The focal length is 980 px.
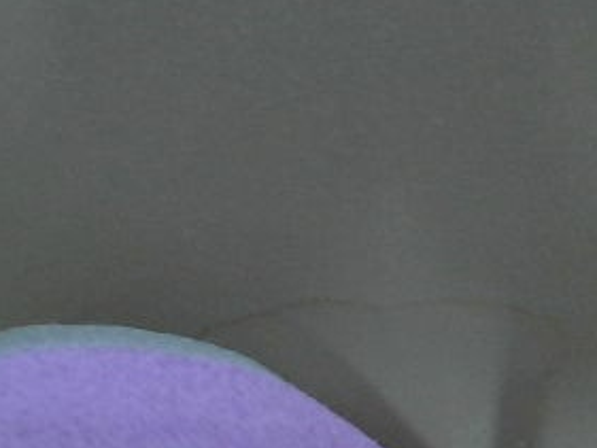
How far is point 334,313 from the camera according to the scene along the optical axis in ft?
0.612

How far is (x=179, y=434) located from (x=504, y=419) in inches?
2.70

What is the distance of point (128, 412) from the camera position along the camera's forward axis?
15.6cm

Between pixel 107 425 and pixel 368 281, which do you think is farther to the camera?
pixel 368 281

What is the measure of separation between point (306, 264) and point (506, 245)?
37 mm

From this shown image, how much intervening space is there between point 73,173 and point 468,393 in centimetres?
8.6

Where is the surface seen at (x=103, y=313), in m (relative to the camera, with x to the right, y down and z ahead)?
(-0.037, 0.017, 0.185)

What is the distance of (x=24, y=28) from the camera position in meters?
0.175

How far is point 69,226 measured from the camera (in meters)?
0.182

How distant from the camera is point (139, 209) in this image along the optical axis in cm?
18.2

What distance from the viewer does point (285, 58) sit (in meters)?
0.178

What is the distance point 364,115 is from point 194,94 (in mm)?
31

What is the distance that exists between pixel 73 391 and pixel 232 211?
4.6 centimetres

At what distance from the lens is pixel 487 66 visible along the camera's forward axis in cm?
17.9

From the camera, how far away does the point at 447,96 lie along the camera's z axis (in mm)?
180

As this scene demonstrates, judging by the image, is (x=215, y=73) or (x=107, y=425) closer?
(x=107, y=425)

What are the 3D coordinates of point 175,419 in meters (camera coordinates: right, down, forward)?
(-0.020, 0.032, 0.157)

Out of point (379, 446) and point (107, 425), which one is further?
point (379, 446)

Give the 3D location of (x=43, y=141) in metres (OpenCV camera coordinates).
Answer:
(-0.047, -0.015, 0.179)

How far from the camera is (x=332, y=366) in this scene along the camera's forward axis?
0.619ft

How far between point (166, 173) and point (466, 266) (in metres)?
0.058
